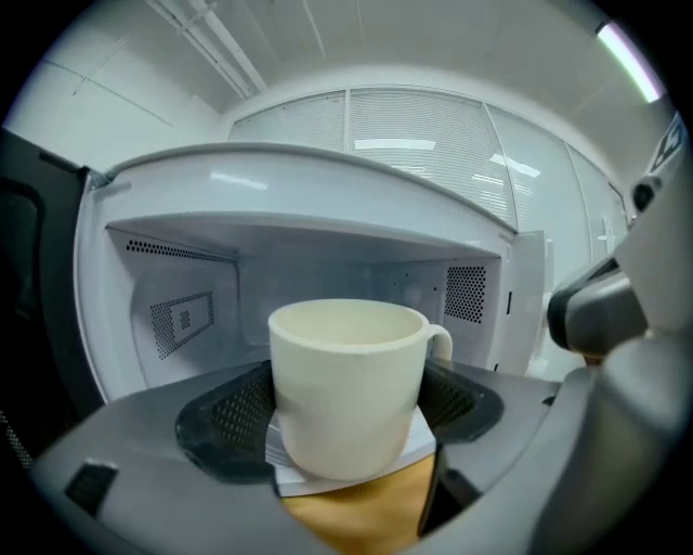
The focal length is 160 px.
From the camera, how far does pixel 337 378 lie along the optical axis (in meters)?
0.05

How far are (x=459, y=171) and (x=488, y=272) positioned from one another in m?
0.94

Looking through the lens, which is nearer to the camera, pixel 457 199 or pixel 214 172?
pixel 214 172

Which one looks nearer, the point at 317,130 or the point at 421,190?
the point at 421,190

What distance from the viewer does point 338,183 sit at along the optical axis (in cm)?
6.8

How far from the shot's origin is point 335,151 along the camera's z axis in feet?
0.21

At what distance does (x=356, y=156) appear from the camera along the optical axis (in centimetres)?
6.7

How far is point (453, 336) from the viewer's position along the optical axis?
0.17m

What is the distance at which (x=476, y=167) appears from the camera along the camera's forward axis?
0.66 m

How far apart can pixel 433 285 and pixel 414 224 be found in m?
0.15

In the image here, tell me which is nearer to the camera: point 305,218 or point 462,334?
point 305,218

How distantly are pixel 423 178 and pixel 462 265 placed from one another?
0.12m

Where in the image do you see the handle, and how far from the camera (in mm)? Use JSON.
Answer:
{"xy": [440, 340], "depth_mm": 91}

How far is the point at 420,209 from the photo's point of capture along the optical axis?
0.08 metres

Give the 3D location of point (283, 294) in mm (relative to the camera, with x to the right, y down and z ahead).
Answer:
(-130, 33, 323)

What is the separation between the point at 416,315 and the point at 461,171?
1.04 m

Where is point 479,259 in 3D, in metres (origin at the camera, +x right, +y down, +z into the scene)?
(0.136, -0.019, 0.140)

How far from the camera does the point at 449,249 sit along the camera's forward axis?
113 mm
